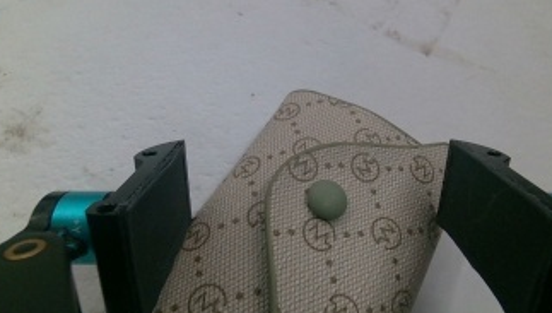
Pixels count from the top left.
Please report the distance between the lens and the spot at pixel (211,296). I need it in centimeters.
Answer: That's 8.9 centimeters.
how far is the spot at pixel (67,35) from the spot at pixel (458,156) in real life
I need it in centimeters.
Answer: ~15.5 centimeters
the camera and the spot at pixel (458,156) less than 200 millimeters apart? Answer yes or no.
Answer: Yes
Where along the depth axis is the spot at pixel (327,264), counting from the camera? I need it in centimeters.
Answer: Somewhere near 9.2 centimeters.
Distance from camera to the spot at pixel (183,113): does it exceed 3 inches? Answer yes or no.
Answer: Yes
